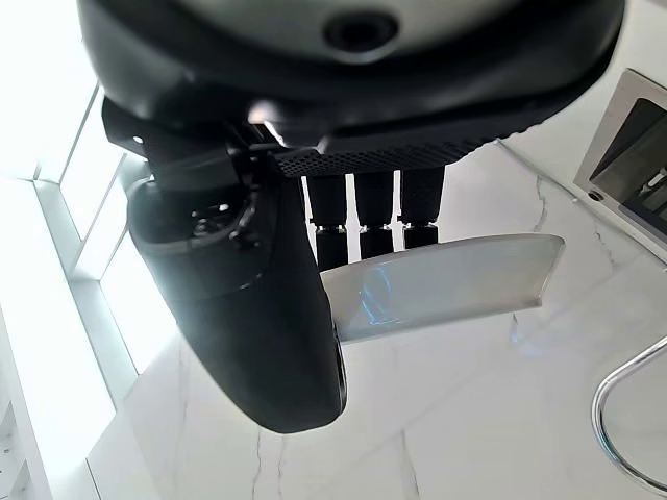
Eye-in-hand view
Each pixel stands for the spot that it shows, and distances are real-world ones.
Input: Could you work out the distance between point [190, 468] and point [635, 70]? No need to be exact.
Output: ~137 centimeters
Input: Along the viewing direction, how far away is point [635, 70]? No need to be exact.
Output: ~24 centimeters
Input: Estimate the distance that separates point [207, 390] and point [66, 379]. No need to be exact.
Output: ~66 centimeters
